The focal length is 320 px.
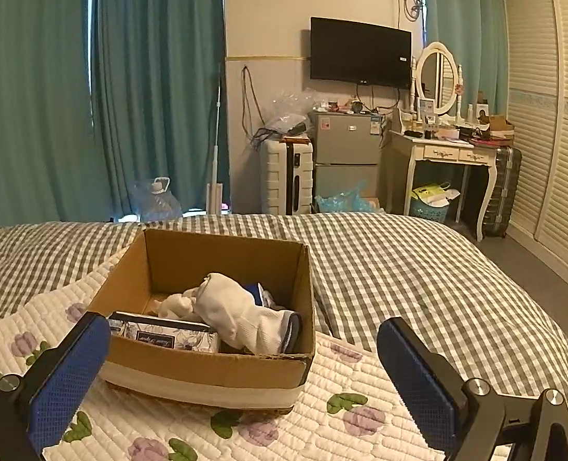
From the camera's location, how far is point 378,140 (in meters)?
1.824

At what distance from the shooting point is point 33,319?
349 millimetres

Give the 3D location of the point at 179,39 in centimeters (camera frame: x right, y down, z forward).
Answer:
(-66.5, -129.1, 178.6)

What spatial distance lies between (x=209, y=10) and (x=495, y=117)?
7.003 ft

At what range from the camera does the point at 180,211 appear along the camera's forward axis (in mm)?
1721

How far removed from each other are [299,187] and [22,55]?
1.659 meters

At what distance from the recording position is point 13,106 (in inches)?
37.28

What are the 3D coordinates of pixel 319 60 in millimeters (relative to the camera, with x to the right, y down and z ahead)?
(255, -1093, 1864)

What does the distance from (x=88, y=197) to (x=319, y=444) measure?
1.974 m

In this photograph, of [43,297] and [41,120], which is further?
[41,120]

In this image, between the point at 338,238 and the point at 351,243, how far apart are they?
30 mm

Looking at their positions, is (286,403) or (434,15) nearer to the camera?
(286,403)

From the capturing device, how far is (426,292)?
18.23 inches

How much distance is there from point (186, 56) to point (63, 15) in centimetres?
89.4

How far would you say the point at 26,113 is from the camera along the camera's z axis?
105.1 centimetres

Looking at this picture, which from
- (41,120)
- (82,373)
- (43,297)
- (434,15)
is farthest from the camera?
(434,15)

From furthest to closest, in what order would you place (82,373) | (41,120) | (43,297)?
1. (41,120)
2. (43,297)
3. (82,373)

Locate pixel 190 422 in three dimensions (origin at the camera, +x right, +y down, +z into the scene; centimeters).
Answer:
(-9.2, 20.4, 28.2)

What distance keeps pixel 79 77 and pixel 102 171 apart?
701 mm

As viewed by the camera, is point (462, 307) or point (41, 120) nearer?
point (462, 307)

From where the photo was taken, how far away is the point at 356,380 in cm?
34.7

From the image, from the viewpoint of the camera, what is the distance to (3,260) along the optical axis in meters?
0.470

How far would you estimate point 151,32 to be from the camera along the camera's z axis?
1.719 meters
